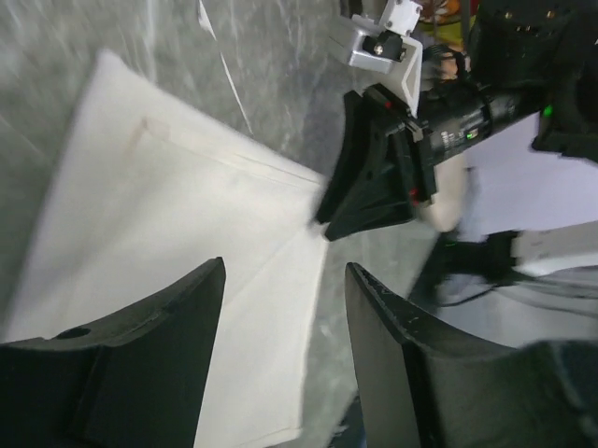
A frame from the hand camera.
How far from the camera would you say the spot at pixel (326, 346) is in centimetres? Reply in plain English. Roughly 38.8 centimeters from the viewpoint.
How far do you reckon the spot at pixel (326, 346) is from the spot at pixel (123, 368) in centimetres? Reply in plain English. It comes to 34.2 centimeters.
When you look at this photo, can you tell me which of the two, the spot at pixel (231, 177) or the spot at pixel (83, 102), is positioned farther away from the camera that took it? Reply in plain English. It would be the spot at pixel (231, 177).
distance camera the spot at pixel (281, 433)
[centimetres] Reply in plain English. Somewhere near 33.3 centimeters.
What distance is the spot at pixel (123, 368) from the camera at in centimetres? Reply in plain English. Estimated at 6.8 centimeters.
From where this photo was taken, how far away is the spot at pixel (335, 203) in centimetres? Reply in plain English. Approximately 33.8 centimeters.
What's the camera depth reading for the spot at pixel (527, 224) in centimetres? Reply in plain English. 88.0 centimeters or so.
